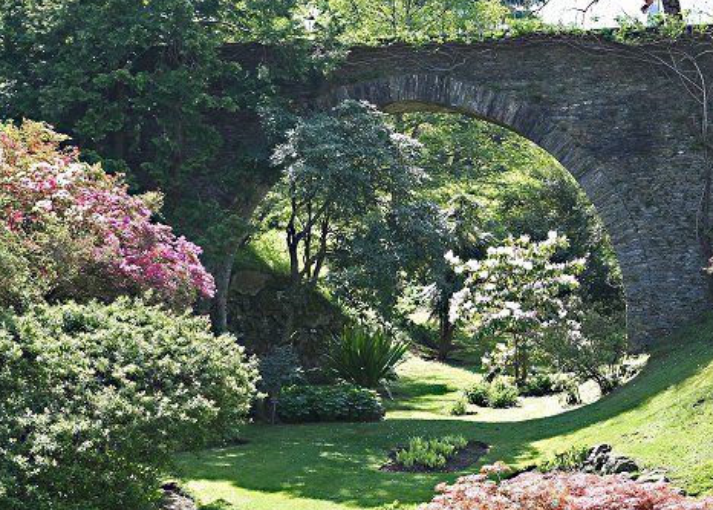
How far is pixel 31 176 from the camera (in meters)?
9.05

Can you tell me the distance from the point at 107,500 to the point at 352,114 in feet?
28.8

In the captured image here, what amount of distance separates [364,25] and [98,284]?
18.5 meters

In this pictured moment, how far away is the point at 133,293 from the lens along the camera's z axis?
9272 millimetres

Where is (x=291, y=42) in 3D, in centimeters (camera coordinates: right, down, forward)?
(-94, -309, 1461)

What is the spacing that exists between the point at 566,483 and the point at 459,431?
7.35 m

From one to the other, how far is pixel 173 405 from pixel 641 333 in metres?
9.23

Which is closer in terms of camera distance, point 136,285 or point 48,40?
point 136,285

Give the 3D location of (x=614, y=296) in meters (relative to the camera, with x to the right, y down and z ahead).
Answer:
(5.58, 0.89, 21.12)

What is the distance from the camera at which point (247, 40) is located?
1563cm

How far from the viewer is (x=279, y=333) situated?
1582cm

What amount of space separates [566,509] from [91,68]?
11.4m

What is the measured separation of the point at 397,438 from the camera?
38.6ft

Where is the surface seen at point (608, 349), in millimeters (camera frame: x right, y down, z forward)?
(3531, 1329, 13652)

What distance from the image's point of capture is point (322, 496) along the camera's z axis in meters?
8.76

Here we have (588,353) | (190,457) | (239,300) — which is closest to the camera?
(190,457)

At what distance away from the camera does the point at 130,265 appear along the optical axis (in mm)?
8915

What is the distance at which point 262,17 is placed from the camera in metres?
14.9

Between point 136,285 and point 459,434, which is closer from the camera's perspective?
point 136,285

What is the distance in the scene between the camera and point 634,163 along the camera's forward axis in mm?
14294

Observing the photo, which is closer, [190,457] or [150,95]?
[190,457]

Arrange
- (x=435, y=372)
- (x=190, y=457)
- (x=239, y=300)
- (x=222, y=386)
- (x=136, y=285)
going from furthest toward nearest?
(x=435, y=372) → (x=239, y=300) → (x=190, y=457) → (x=136, y=285) → (x=222, y=386)

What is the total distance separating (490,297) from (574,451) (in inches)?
295
